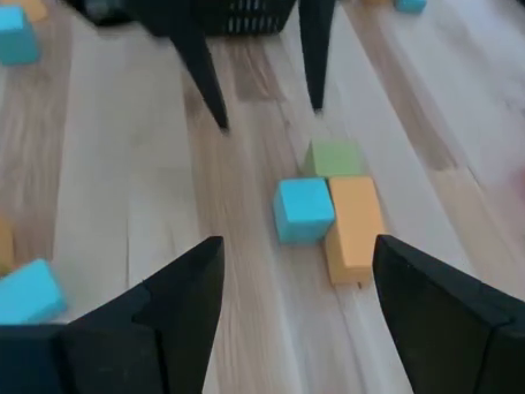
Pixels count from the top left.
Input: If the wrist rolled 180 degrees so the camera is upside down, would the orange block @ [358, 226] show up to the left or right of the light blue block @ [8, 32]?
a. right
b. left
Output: b. left
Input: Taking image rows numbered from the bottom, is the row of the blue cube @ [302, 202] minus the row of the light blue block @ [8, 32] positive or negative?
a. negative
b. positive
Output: a. negative
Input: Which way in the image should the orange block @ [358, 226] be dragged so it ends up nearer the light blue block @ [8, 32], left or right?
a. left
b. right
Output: a. left
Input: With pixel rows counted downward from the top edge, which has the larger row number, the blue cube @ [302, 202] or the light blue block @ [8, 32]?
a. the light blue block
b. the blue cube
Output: b. the blue cube
